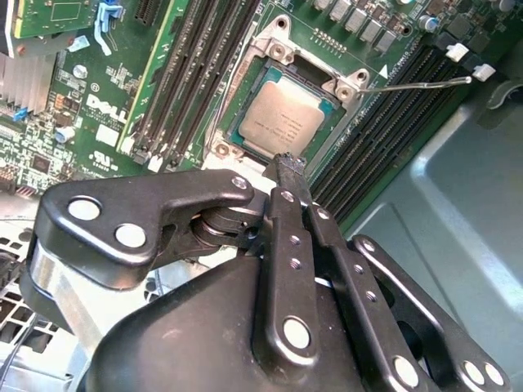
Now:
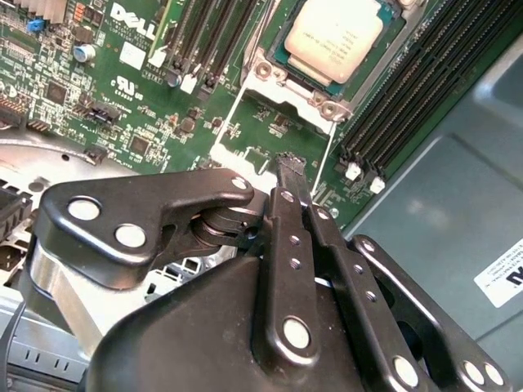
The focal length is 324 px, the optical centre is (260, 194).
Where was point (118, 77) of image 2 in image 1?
[96, 152]
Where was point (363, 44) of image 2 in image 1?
[308, 129]
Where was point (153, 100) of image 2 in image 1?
[126, 171]
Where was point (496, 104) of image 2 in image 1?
[425, 183]
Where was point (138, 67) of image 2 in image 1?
[112, 144]
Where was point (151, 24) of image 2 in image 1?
[122, 111]
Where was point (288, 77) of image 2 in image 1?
[244, 154]
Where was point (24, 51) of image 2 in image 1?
[12, 131]
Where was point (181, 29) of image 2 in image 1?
[148, 115]
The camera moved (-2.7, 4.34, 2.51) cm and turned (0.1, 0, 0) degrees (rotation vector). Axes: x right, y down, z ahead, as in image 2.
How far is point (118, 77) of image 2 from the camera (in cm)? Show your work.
In image 1: (96, 152)
Lens distortion: small
With the camera's turn undone = (96, 152) rotated by (-0.1, 0, 0) degrees = (96, 153)
Parallax in y = 153 − 77 = 76 px
Pixels from centre = 153 − 194 = -41 px
Depth = (focal length × move down − pixels from centre × move ahead) ÷ parallax = (324 × 4.34 − (-41) × 2.51) ÷ 76 = (1406.16 − (-102.91)) ÷ 76 = 1509.07 ÷ 76 = 19.9 cm
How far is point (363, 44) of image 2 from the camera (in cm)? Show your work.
In image 1: (308, 129)
Lens distortion: small
With the camera's turn undone = (308, 129) rotated by (-0.1, 0, 0) degrees = (308, 130)
Parallax in y = 130 − 44 = 86 px
Pixels from centre = 130 − 194 = -64 px
Depth = (focal length × move down − pixels from centre × move ahead) ÷ parallax = (324 × 4.34 − (-64) × 2.51) ÷ 86 = (1406.16 − (-160.64)) ÷ 86 = 1566.8 ÷ 86 = 18.2 cm
